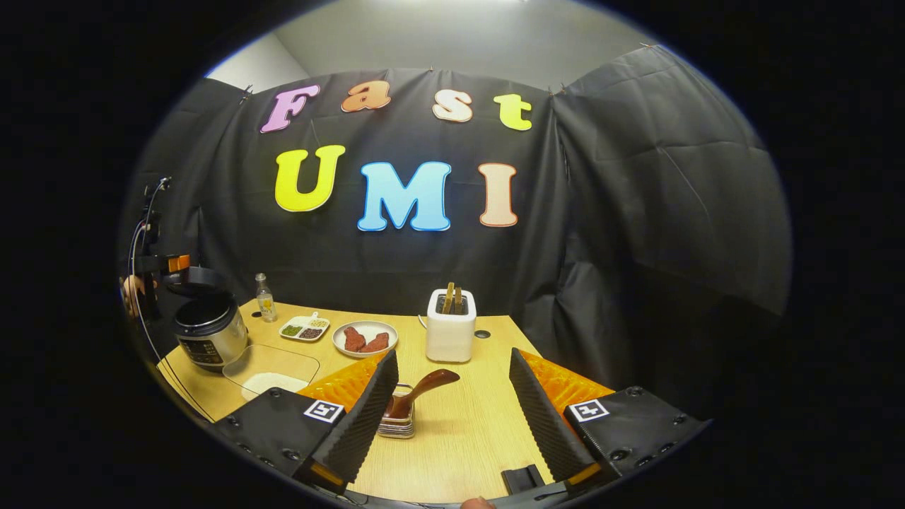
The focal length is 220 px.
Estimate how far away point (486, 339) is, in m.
0.65
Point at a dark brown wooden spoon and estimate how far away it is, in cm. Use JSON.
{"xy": [400, 408], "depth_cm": 24.8}
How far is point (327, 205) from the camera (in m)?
0.78
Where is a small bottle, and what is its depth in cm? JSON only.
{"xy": [265, 297], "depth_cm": 57.4}
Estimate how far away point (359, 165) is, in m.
0.78
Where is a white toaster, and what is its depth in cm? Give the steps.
Pixel: (450, 327)
Endpoints: (426, 325), (474, 325)
Span in pixels = 474 - 426 = 48 px
Physical span: about 11.3 cm
Depth = focal length * physical span / span in pixels = 220 * 11.3 / 48 = 51.8 cm
